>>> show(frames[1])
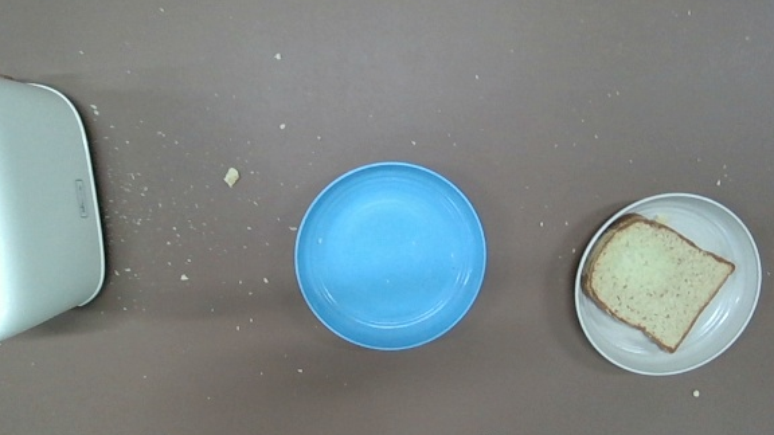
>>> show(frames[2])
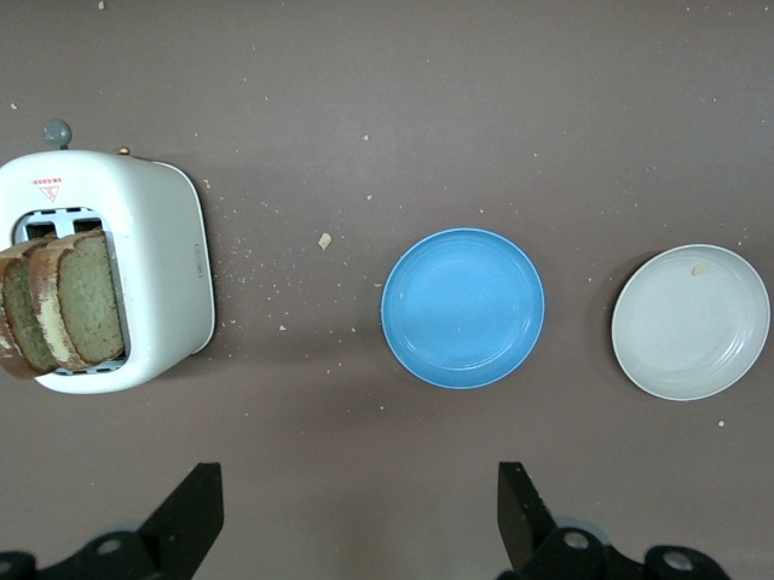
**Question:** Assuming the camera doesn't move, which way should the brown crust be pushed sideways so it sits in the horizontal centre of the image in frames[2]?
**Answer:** Right.

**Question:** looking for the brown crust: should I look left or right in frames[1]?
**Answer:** Right.

